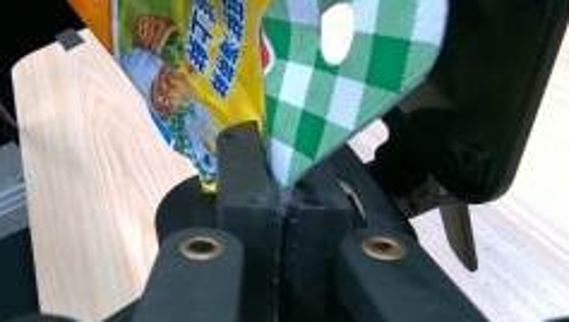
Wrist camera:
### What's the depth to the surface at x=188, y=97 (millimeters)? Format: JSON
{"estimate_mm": 145}

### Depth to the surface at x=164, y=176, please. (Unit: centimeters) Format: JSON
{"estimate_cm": 32.2}

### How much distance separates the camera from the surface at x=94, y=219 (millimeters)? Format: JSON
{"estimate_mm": 306}

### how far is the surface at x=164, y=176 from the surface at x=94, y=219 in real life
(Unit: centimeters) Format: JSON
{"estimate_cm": 5.0}

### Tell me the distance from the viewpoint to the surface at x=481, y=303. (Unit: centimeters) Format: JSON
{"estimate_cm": 22.6}

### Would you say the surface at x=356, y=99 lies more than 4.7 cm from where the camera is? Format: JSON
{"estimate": true}

